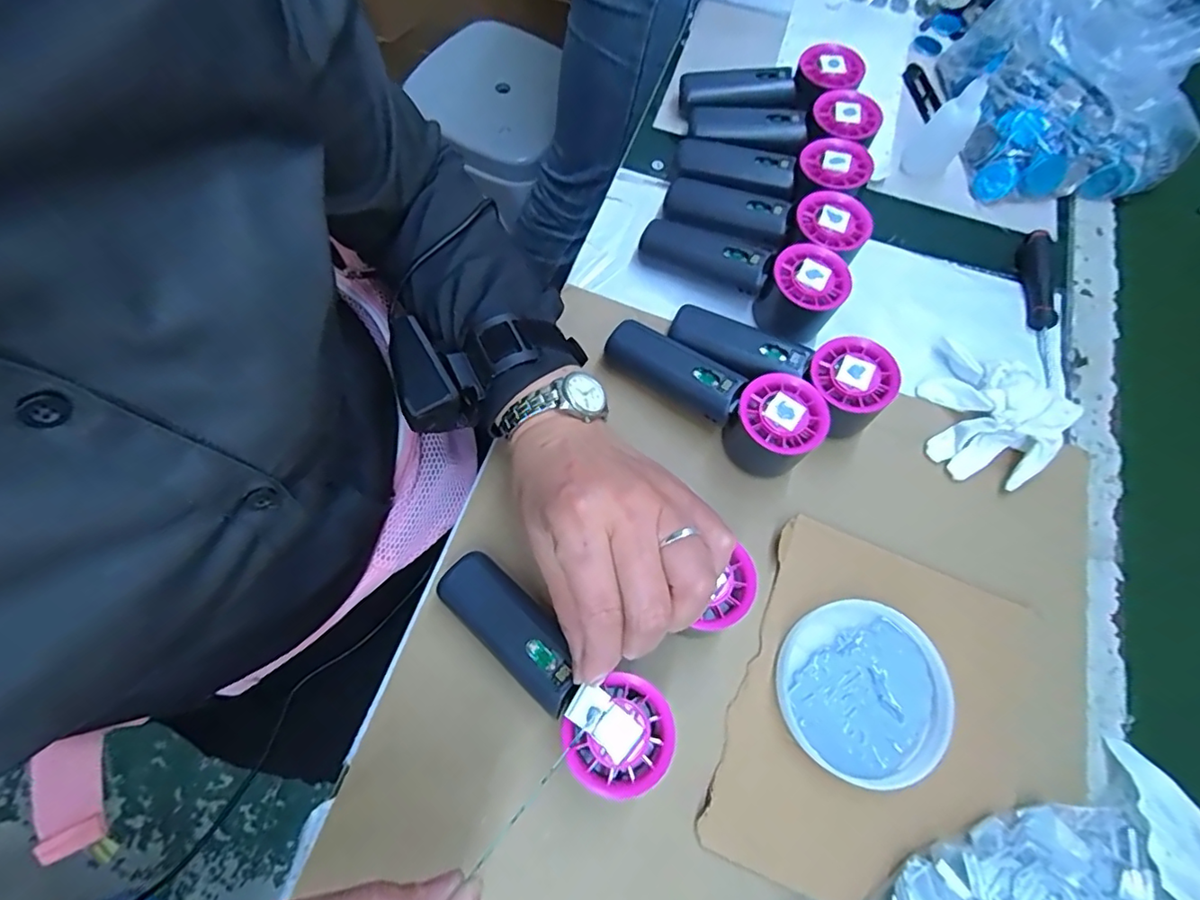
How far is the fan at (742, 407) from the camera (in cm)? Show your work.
Edges: (623, 321), (799, 461)
True size ~ 15.7 cm
Size in pixels = sqrt((799 - 623)**2 + (461 - 321)**2) = 225 px
Focal length ~ 560 px
Distance = focal length * true size / size in pixels = 560 * 15.7 / 225 = 39.1 cm
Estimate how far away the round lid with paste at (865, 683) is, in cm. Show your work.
Edges: (866, 599), (866, 789)
True size ~ 11.5 cm
Size in pixels = 789 - 599 = 190 px
Distance = focal length * true size / size in pixels = 560 * 11.5 / 190 = 33.9 cm
